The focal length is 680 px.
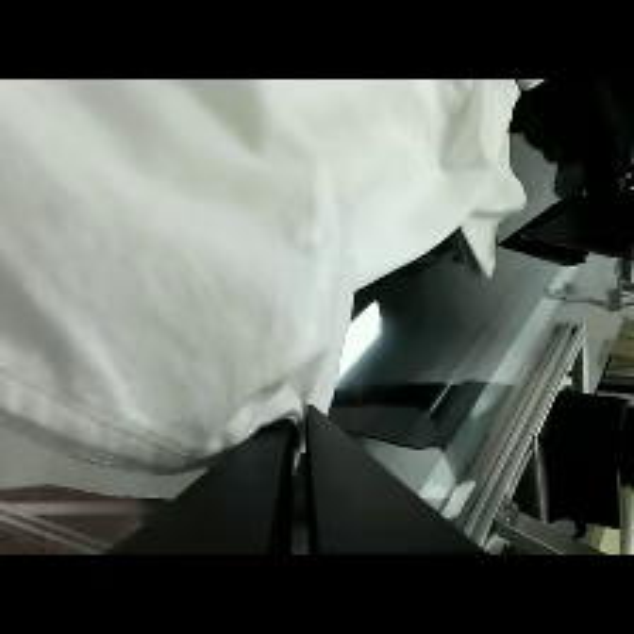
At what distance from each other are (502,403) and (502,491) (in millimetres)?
82

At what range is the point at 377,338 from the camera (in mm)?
438

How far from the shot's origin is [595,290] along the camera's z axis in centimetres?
95.8

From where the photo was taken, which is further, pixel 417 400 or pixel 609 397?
pixel 609 397

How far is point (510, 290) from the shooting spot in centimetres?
64.7

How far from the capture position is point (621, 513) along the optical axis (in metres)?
0.70

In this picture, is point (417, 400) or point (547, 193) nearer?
point (417, 400)

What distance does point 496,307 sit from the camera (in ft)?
2.05

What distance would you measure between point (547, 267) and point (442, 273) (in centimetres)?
28.7

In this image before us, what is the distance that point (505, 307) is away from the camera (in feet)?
2.11

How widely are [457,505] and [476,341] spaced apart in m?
0.14

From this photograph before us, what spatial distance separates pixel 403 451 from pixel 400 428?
1.8cm

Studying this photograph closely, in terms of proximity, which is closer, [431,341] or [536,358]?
[431,341]

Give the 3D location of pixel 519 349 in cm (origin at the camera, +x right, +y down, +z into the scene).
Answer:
(22.3, 2.2, 67.7)

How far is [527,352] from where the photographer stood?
2.301 ft

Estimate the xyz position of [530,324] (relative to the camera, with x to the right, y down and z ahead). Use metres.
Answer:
(0.244, -0.004, 0.705)

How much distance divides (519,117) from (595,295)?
1.424ft

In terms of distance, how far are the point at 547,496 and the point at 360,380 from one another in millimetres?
415

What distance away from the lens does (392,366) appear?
1.511 feet

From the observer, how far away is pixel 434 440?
53.2 cm

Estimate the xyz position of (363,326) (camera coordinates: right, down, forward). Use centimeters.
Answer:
(4.2, 0.0, 41.8)
